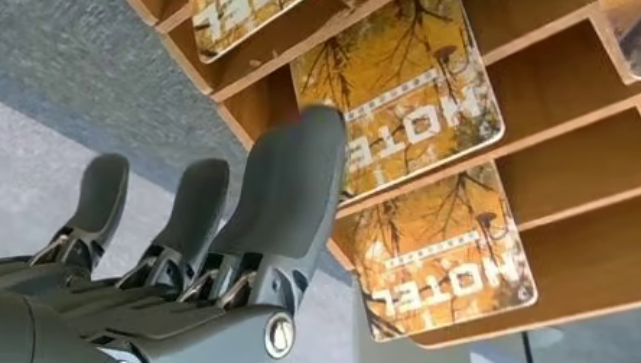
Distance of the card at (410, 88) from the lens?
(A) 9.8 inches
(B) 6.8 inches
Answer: (B)
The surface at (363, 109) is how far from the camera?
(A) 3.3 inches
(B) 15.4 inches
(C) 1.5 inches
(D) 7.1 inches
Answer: (D)
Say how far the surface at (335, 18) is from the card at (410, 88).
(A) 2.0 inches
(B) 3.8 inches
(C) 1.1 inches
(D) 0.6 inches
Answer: (C)
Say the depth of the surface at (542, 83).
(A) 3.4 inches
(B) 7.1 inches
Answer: (B)
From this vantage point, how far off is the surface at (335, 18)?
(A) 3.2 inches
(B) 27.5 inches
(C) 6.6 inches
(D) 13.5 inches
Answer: (C)
